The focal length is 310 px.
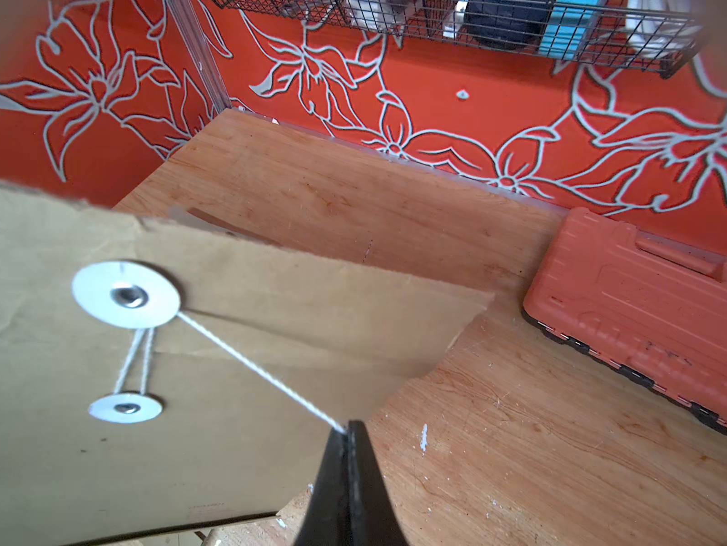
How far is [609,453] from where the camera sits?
372 mm

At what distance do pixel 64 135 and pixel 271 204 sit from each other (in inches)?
16.12

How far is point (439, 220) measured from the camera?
560 millimetres

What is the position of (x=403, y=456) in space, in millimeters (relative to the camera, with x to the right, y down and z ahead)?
(47, 207, 379)

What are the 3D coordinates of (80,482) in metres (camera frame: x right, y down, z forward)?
(-0.144, 0.099, 0.150)

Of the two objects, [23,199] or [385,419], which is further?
[385,419]

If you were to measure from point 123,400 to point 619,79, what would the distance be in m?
0.598

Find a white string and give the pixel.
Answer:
(261, 371)

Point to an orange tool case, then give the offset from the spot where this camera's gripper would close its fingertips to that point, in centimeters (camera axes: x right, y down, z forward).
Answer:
(657, 312), offset (36.3, -0.4, 29.8)

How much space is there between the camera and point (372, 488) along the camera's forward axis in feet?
0.227

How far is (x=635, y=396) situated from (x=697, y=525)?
0.117 metres

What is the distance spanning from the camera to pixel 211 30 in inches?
26.11

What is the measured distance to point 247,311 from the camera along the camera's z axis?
0.080m

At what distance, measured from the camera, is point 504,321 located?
1.501ft

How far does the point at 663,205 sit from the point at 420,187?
379mm

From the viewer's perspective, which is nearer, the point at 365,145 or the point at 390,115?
the point at 390,115

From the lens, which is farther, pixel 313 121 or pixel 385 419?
pixel 313 121

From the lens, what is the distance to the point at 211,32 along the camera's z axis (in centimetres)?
66.4

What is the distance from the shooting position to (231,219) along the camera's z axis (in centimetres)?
58.9
